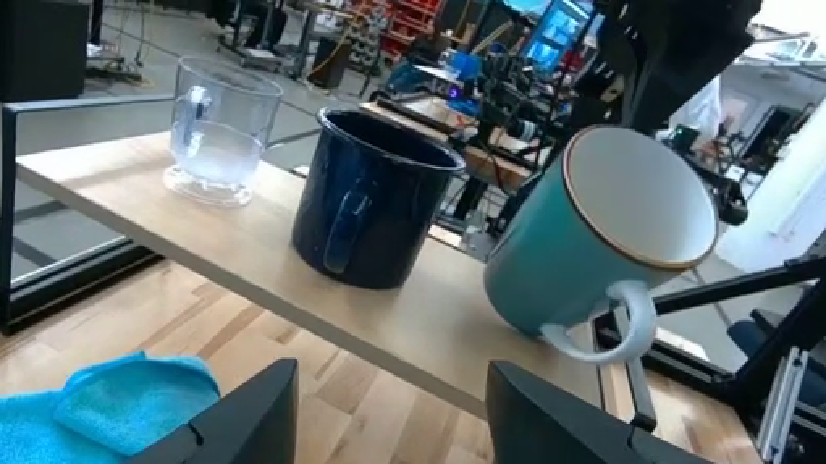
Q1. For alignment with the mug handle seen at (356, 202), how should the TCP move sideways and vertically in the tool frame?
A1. Slide 1.0 cm left and 0.2 cm up.

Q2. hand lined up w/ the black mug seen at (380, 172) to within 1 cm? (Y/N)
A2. N

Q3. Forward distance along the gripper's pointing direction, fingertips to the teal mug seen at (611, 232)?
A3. Looks like 16.0 cm.

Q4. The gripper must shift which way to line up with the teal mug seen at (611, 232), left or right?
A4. Right, judging by the image.

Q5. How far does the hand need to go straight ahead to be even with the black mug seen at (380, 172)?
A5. That'd be 20.4 cm.

